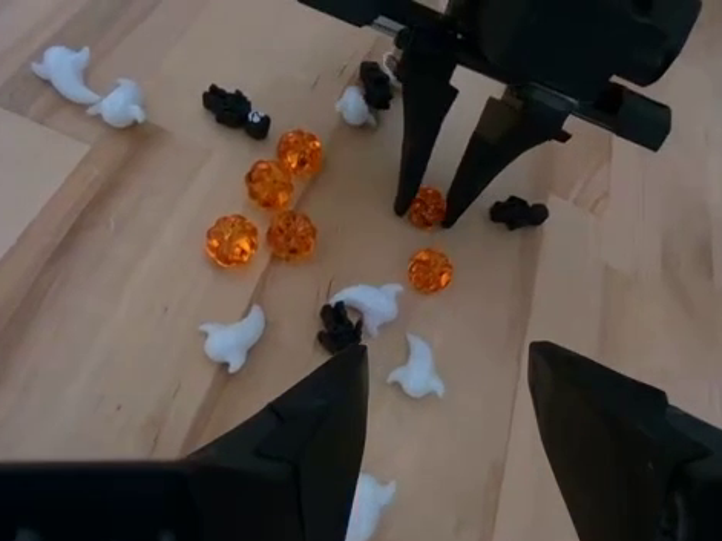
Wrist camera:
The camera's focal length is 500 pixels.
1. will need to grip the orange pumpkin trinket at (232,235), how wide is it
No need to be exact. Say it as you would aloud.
Twenty-two millimetres.
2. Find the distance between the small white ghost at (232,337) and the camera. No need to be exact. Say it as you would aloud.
Two hundred five millimetres.
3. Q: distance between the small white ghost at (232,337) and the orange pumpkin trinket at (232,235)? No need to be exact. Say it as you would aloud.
Forty-seven millimetres.
